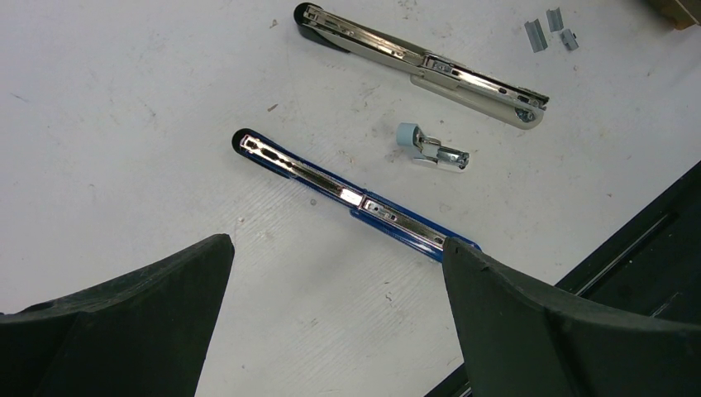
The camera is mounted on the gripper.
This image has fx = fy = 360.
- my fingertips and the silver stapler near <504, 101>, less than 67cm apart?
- yes
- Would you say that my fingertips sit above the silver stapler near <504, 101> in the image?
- no
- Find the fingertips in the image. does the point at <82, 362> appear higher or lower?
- lower
